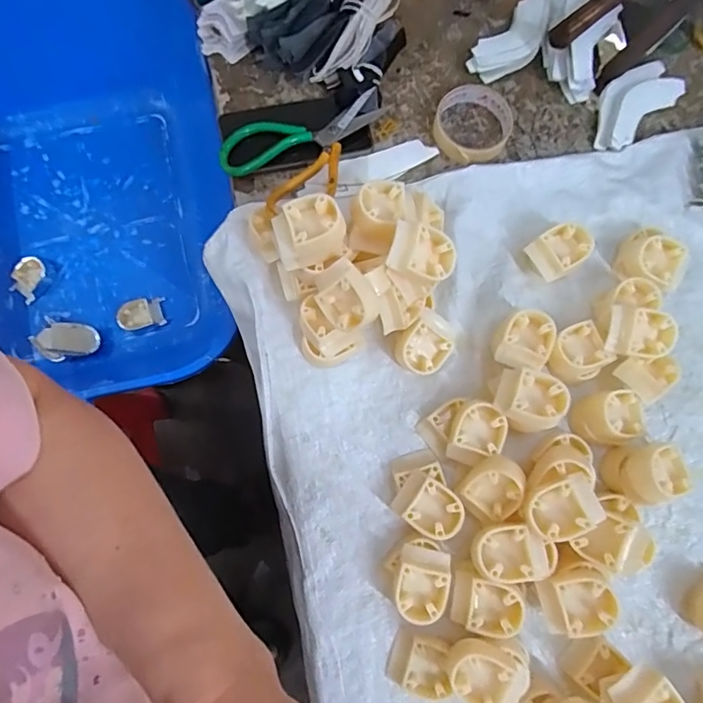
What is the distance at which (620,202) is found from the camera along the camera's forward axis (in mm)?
560

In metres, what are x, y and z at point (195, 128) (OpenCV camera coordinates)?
(-0.263, -0.377, 0.845)

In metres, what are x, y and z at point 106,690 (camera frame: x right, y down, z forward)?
(-0.114, 0.158, 0.233)

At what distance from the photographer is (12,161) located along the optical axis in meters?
0.821

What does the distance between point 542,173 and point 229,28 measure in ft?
1.264

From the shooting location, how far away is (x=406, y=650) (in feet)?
1.519

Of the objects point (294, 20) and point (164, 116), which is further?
point (164, 116)

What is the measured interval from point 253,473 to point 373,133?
80.4 cm

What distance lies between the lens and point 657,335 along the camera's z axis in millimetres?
483

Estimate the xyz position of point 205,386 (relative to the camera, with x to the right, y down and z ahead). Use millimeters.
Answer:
(-361, 87, 1239)

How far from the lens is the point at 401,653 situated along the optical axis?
463mm

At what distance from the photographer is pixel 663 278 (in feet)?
1.694

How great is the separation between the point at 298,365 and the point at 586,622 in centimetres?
34.6

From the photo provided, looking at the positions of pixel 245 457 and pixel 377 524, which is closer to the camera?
pixel 377 524

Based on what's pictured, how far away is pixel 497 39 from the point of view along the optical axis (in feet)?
1.917

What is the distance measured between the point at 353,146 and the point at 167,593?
49.8cm

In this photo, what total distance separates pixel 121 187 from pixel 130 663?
0.792 metres

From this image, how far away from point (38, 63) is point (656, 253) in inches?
36.23

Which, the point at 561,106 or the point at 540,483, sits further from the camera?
the point at 561,106

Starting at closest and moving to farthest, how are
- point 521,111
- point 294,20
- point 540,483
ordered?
point 540,483 < point 294,20 < point 521,111

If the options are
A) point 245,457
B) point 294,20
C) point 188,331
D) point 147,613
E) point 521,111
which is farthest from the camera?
point 245,457

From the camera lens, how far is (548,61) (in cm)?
59.3

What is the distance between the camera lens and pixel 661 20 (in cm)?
58.2
